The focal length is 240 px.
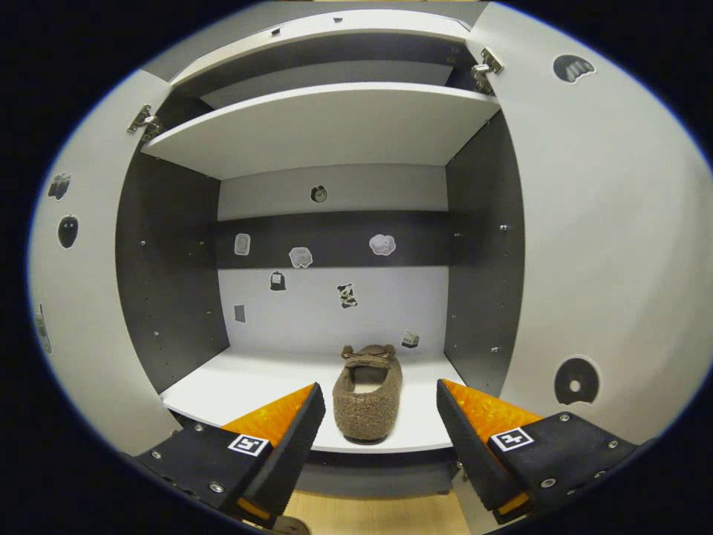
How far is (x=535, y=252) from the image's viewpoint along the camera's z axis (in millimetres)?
168

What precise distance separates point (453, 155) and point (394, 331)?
432mm

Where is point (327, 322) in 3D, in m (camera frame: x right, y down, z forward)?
(-0.065, 0.136, 0.503)

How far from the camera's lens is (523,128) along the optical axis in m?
0.149

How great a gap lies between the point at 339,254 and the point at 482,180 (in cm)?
31.7

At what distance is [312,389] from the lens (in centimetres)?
13.1

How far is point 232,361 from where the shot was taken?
17.87 inches

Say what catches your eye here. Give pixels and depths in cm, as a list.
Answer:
- shoe cabinet [330,119]: 27.6 cm

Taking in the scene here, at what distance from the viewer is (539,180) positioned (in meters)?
0.148

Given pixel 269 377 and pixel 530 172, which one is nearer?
pixel 530 172

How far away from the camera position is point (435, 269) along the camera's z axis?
47.8 cm

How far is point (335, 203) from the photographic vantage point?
0.483m

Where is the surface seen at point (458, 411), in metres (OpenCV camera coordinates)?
(0.051, 0.085, 0.094)

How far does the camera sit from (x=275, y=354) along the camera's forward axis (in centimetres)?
50.3

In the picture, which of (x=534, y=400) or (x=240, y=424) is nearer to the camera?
(x=240, y=424)

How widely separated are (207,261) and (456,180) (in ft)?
1.833

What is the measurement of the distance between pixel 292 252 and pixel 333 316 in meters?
0.179

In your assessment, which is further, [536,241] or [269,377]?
[269,377]
